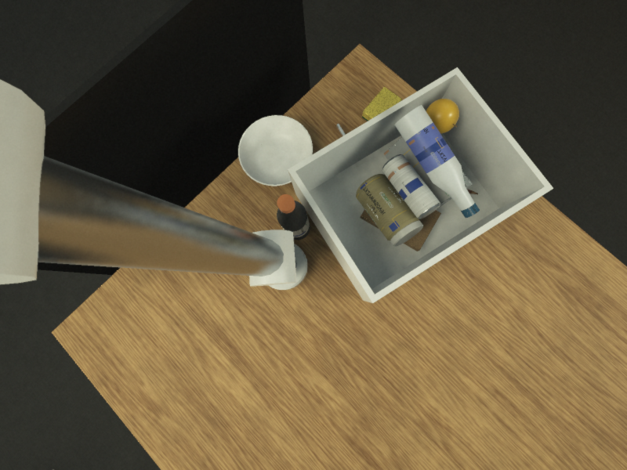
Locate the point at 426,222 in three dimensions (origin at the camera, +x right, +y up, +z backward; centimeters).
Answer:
(26.0, 3.0, -75.8)

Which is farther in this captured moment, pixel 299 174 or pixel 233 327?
pixel 233 327

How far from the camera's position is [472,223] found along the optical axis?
77.6 cm

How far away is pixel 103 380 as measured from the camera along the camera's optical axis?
758mm

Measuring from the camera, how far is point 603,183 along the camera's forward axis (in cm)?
160.4

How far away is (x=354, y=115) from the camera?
838mm

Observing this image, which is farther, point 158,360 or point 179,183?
point 179,183

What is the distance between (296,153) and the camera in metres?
0.82

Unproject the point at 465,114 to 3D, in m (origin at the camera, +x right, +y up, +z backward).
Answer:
(0.324, 0.256, -0.701)

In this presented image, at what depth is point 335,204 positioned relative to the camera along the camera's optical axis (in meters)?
0.80

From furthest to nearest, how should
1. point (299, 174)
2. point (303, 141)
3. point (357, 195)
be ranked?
point (303, 141), point (357, 195), point (299, 174)

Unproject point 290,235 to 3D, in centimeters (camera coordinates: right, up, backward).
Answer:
(-4.2, -0.1, -59.5)

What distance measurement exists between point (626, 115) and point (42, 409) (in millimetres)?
3176

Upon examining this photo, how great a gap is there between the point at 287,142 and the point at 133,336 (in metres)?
0.59

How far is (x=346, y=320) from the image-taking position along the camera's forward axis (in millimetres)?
756

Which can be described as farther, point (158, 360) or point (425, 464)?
point (158, 360)

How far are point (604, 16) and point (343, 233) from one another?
2107mm

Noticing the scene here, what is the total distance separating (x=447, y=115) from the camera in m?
0.68

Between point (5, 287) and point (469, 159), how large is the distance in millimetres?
2147

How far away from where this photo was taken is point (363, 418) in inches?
28.33

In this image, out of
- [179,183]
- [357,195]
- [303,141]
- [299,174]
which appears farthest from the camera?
[179,183]

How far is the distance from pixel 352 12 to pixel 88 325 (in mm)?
1934

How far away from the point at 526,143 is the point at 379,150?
4.122ft
